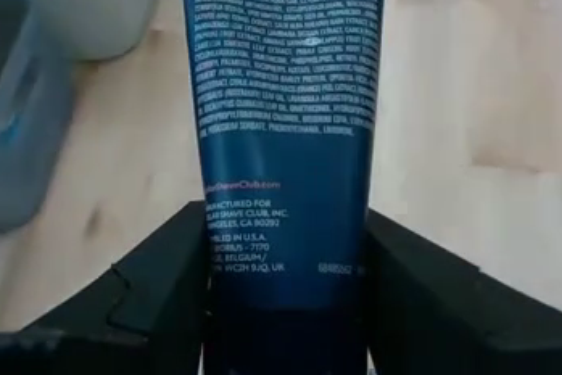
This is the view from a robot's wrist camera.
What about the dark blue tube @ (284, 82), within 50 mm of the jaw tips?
Yes
